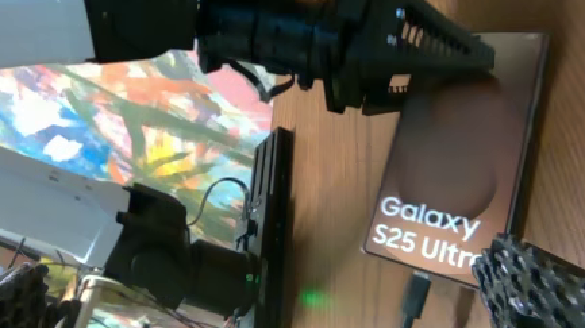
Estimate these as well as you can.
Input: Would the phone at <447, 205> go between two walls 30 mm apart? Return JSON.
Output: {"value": false}
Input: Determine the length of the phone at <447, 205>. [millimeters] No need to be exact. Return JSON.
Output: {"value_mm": 158}
